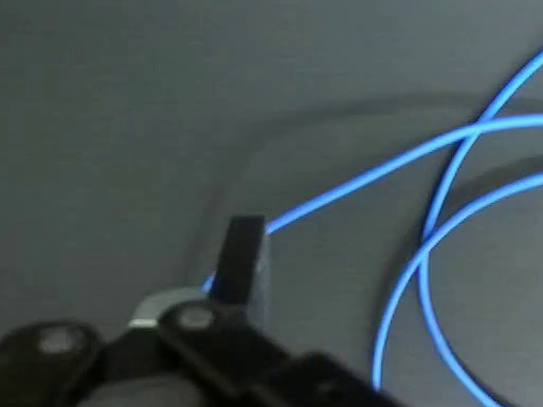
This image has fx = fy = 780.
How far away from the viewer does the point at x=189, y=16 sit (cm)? Roughly 44.7 cm
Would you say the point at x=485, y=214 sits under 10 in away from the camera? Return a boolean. False
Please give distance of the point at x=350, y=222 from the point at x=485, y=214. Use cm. Roughly 8.2 cm
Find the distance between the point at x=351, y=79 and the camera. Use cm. Roughly 44.4 cm
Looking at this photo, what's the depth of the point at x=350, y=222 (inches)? Roughly 18.9 in
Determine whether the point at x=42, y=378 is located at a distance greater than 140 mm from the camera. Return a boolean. False
